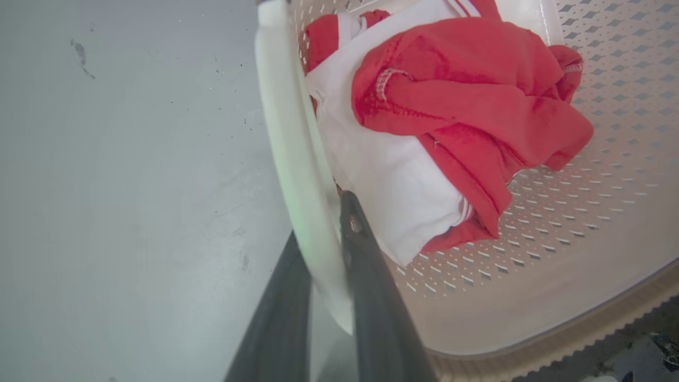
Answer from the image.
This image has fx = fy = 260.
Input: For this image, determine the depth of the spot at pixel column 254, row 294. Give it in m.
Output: 0.312
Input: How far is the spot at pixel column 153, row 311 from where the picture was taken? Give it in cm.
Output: 29.8
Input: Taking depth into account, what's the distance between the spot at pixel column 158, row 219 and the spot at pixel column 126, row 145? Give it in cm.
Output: 8.6
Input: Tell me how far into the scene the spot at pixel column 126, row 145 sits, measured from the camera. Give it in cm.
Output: 27.0
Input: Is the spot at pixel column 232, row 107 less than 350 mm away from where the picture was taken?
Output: Yes
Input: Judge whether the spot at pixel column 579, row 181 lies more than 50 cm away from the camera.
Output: No
